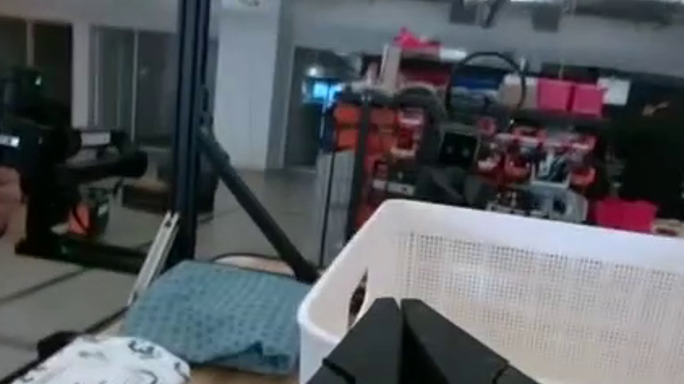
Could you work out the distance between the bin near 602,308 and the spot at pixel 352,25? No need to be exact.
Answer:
~14 ft.
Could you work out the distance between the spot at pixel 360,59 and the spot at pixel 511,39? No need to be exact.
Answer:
~4 ft.
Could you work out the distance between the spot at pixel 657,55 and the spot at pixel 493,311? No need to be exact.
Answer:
~14 ft.
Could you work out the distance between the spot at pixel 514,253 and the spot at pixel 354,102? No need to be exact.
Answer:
~7 ft.
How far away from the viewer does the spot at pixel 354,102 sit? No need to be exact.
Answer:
~8 ft.
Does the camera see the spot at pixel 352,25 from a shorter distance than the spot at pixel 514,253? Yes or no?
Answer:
No.
